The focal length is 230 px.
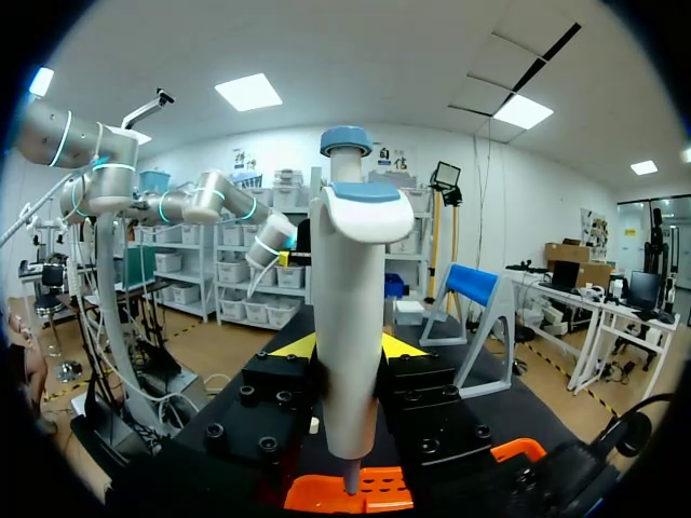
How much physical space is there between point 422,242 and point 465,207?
0.798 metres

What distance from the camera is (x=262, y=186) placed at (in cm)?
276.2

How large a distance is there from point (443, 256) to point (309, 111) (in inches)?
95.25

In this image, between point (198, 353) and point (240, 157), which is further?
point (240, 157)

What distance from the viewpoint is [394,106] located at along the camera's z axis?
2.196m

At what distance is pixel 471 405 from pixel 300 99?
2825mm

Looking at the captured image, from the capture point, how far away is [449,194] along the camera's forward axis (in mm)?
2209

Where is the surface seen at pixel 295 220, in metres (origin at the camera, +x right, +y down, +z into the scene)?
(-0.642, -0.374, 2.592)

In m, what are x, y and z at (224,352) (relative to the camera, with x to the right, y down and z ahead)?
(-1.189, 0.938, 1.760)

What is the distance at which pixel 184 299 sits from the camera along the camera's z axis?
2437 millimetres

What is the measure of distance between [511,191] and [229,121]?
403.0 centimetres

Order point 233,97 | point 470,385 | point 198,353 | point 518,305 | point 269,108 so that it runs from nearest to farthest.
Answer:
point 470,385
point 198,353
point 233,97
point 269,108
point 518,305

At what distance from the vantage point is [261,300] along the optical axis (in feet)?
8.104

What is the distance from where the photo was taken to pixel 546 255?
246.3 centimetres

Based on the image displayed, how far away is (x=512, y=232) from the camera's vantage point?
8.460 feet

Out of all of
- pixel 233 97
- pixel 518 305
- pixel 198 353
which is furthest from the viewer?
pixel 518 305

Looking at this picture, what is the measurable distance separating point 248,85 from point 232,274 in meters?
2.050

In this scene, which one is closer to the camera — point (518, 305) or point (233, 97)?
point (233, 97)

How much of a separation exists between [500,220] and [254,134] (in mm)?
3642

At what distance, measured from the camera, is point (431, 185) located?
194.7cm

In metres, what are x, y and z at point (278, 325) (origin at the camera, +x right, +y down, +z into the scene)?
(-0.774, 0.777, 2.271)

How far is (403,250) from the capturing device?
2.183m

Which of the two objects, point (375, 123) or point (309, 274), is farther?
point (375, 123)
